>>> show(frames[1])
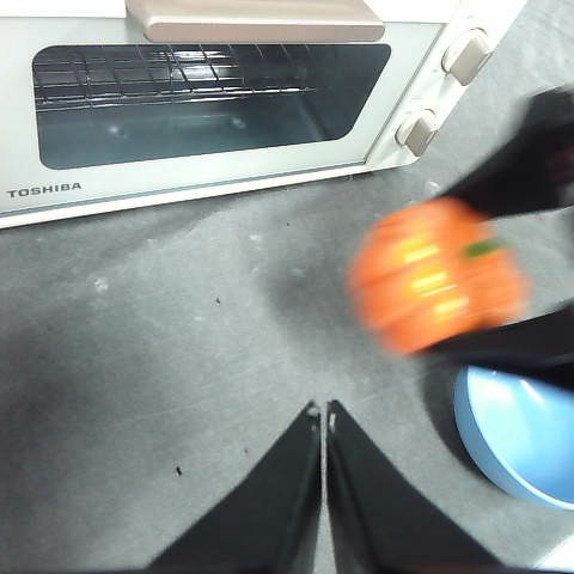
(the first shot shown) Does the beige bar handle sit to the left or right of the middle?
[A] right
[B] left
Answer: B
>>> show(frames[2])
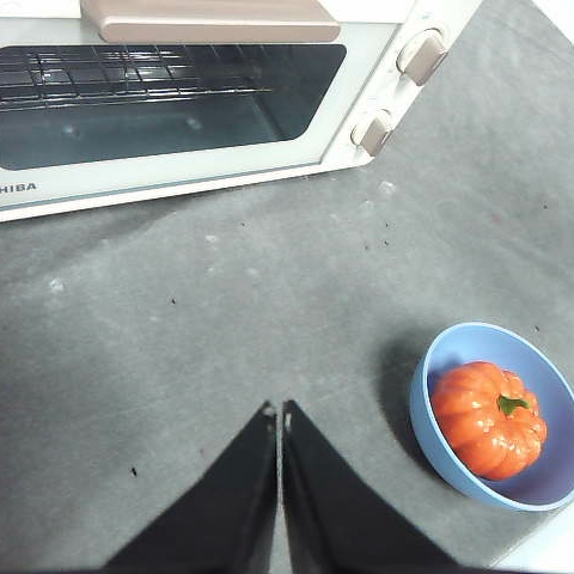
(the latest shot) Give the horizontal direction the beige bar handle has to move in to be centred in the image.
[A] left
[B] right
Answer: B
